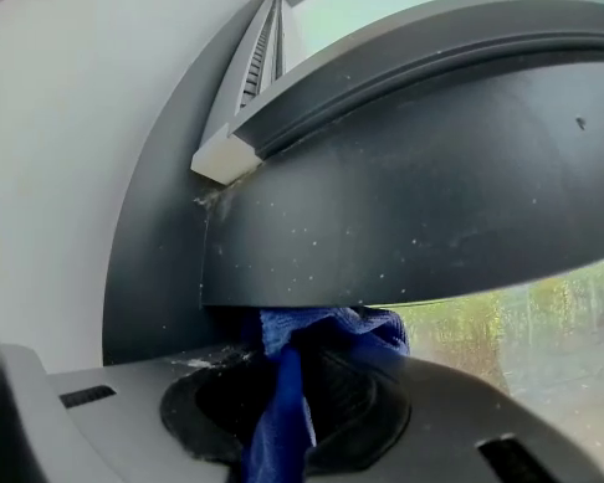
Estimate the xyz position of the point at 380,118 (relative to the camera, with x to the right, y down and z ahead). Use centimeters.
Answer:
(2.6, -4.0, 5.2)

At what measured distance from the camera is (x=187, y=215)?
0.088 meters

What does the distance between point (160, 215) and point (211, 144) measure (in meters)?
0.043

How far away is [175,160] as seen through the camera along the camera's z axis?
0.288ft

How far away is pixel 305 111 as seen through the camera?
0.062m

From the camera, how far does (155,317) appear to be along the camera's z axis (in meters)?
0.068

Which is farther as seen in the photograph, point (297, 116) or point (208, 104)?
point (208, 104)

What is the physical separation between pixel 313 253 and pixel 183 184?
83 millimetres

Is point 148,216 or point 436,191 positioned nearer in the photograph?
point 436,191

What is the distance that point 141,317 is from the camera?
0.064m

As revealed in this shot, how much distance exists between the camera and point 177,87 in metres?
0.093

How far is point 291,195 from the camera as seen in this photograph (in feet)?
0.221

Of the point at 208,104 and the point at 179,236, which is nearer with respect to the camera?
the point at 179,236

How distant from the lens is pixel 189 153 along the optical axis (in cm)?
9.4

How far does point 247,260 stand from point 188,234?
0.134ft

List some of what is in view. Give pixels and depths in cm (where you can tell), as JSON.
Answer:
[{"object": "dark rail", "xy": [428, 193], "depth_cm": 4.1}, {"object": "blue cloth", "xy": [272, 453]}]

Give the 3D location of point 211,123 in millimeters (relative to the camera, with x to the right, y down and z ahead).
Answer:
(-52, -70, 93)
